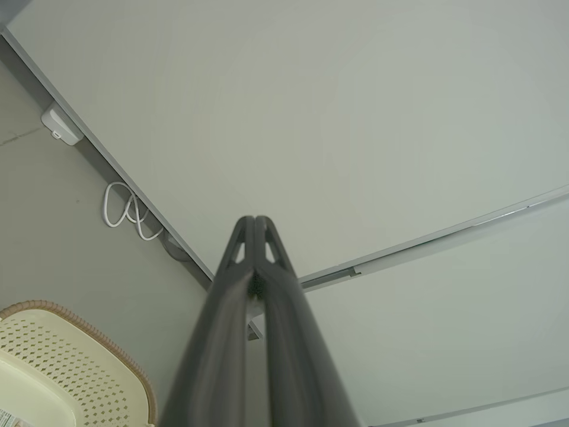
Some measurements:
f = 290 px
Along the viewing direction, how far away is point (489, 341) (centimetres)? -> It's 114.4 centimetres away.
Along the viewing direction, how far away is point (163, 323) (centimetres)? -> It's 76.0 centimetres away.
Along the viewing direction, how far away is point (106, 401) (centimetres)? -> It's 45.9 centimetres away.
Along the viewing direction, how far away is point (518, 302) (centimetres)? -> It's 102.4 centimetres away.
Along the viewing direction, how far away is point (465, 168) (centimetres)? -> It's 74.6 centimetres away.
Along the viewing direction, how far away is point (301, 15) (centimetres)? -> It's 55.0 centimetres away.
